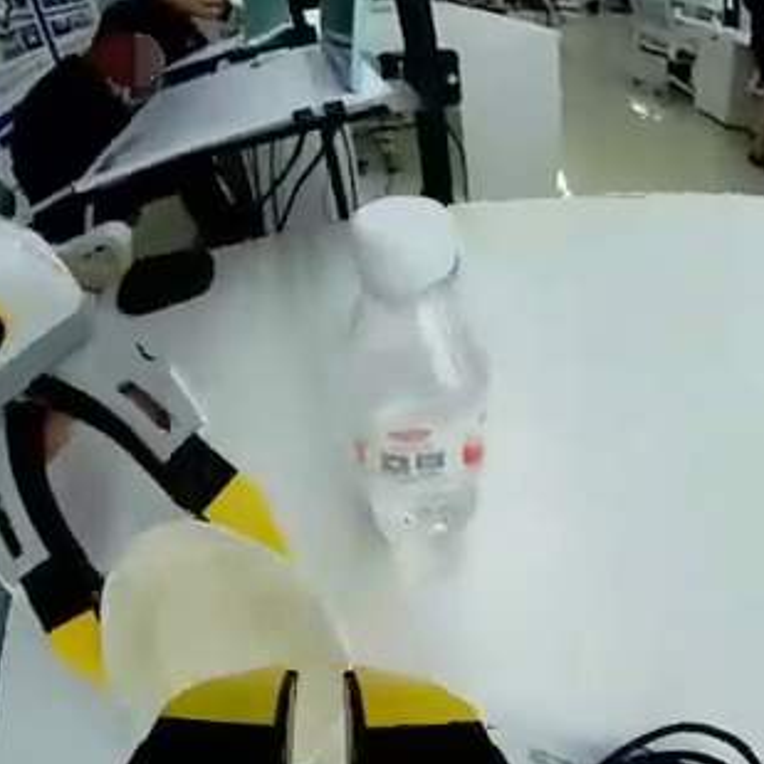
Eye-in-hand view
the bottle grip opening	49 mm
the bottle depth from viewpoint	170 mm
